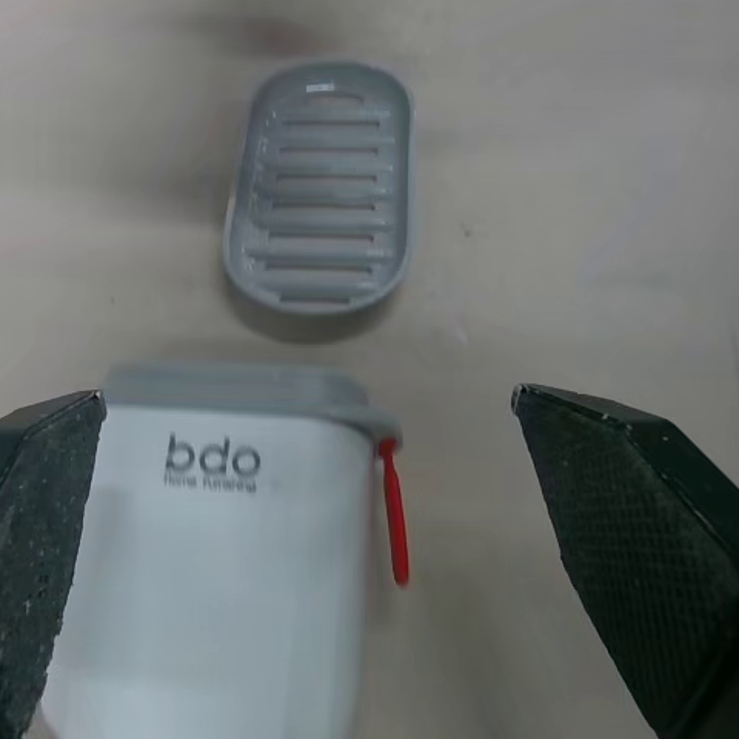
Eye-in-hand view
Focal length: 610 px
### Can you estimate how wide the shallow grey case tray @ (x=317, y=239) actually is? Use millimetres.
I'd put it at 54 mm.

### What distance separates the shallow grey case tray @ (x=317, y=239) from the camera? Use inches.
7.2 in, roughly.

